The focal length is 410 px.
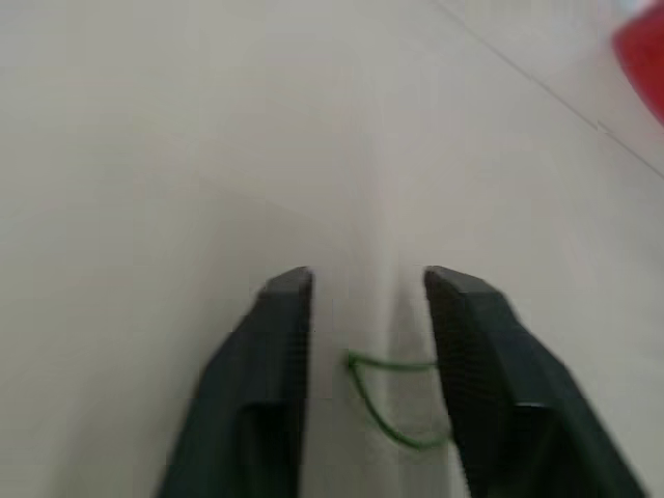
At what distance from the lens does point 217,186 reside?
10.8 centimetres

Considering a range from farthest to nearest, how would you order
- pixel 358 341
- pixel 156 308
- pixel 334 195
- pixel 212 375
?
pixel 334 195 → pixel 358 341 → pixel 156 308 → pixel 212 375

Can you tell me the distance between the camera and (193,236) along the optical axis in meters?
0.098

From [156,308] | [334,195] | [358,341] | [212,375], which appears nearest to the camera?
[212,375]

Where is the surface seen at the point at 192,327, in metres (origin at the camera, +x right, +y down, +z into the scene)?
(-0.031, 0.017, 0.089)

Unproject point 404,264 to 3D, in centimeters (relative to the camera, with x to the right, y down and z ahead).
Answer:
(2.3, 0.5, 12.9)

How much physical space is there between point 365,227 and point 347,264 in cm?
1.6

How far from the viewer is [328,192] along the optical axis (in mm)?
126

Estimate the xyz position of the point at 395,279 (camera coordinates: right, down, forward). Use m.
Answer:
(0.019, 0.009, 0.125)

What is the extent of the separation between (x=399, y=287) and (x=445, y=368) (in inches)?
1.48

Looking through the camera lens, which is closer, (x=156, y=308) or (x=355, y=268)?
(x=156, y=308)

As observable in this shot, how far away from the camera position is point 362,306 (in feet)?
0.369

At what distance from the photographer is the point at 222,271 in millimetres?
98

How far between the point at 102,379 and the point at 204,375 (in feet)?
0.093

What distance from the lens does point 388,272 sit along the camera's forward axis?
0.124 m

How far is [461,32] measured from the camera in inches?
9.11

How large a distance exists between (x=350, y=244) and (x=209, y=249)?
1.63 inches

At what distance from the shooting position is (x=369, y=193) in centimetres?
13.5

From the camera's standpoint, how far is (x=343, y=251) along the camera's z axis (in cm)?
11.9

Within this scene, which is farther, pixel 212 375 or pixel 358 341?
pixel 358 341

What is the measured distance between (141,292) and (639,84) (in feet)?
1.640
